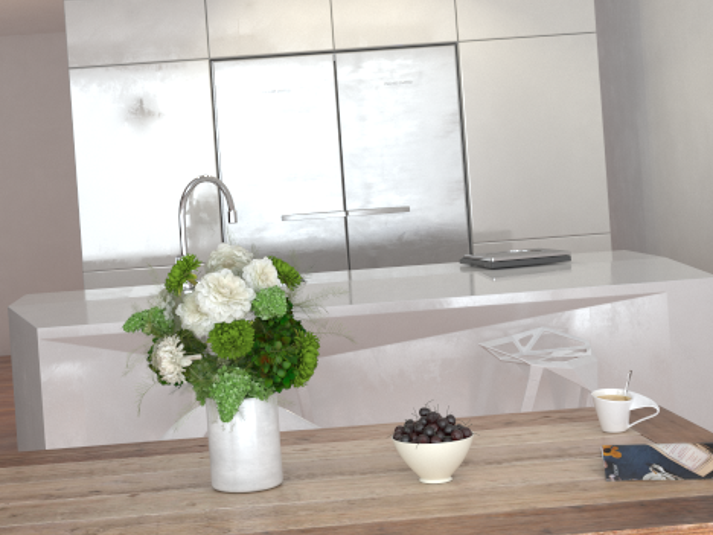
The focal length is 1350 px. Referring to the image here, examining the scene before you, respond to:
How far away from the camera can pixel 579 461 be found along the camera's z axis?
2.54m

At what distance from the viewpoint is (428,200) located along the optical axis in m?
6.16

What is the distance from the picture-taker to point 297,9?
237 inches

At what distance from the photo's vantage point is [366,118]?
610 cm

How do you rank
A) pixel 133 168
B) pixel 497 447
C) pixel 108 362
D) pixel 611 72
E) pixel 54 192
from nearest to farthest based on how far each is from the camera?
1. pixel 497 447
2. pixel 108 362
3. pixel 133 168
4. pixel 611 72
5. pixel 54 192

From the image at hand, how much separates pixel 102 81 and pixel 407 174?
144 centimetres

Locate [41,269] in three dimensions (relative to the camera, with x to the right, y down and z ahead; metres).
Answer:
(-2.47, 0.02, 10.50)

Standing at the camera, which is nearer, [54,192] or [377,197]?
[377,197]

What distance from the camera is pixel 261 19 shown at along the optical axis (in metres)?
6.01

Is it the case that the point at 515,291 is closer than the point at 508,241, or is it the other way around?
the point at 515,291

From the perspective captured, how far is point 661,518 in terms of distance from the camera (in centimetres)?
212

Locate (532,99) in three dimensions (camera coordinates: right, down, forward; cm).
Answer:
(80, -76, 617)

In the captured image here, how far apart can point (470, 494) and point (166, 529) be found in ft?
1.69

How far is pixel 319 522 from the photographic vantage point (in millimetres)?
2208

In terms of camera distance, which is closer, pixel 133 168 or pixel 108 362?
pixel 108 362

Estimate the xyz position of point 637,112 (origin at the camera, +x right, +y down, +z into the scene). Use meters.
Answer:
(1.33, -0.74, 6.52)

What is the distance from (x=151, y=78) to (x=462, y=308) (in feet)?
7.67

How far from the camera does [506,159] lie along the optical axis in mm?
6177

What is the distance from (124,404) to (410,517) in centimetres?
214

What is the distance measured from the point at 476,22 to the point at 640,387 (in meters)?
2.35

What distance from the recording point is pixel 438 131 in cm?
615

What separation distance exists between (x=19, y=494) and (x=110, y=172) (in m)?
3.60

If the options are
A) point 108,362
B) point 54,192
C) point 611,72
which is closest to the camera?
point 108,362
